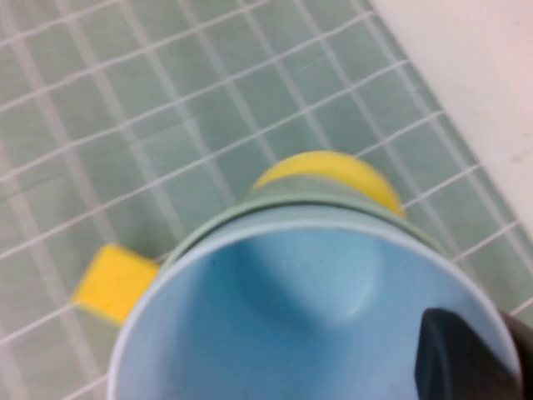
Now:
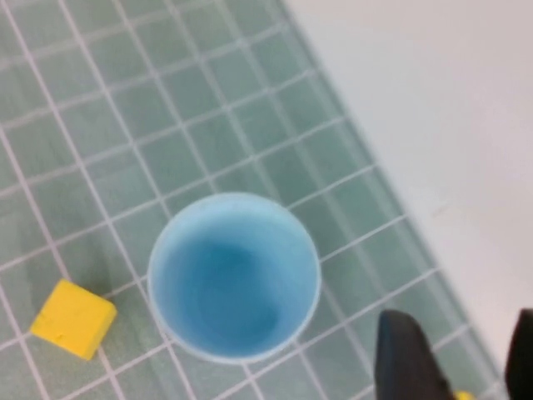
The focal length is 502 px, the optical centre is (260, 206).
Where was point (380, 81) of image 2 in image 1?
[445, 13]
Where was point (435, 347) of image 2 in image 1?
[520, 309]
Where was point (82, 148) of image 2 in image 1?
[124, 109]
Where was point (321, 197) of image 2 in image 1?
[382, 149]
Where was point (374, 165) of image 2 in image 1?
[440, 112]
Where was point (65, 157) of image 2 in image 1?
[108, 118]
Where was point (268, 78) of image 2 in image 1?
[318, 23]
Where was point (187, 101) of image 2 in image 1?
[232, 53]
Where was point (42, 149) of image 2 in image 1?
[84, 111]
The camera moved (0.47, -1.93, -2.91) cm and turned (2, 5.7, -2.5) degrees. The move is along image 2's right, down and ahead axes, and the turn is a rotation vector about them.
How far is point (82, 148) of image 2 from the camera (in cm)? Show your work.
In image 1: (124, 109)
Lens distortion: small
With the camera's turn undone = (124, 109) rotated by (-2, -5.7, 2.5) degrees = (74, 117)
Shift in y = 117 - 148 = -31 px
Pixels from centre = 117 - 206 = -89 px
Depth = (focal length * move down - pixels from centre * move ahead) / shift = (502 * (-1.93) - (-89) * (-2.91)) / (-31) = (-968.86 - 258.99) / (-31) = -1227.85 / (-31) = 39.6 cm
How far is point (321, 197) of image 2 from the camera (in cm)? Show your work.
In image 1: (382, 149)
Lens distortion: small
With the camera's turn undone = (382, 149) rotated by (-2, -5.7, 2.5) degrees = (332, 172)
Shift in y = 172 - 197 = -25 px
Pixels from centre = 172 - 206 = -34 px
Depth = (focal length * move down - pixels from centre * move ahead) / shift = (502 * (-1.93) - (-34) * (-2.91)) / (-25) = (-968.86 - 98.94) / (-25) = -1067.8 / (-25) = 42.7 cm
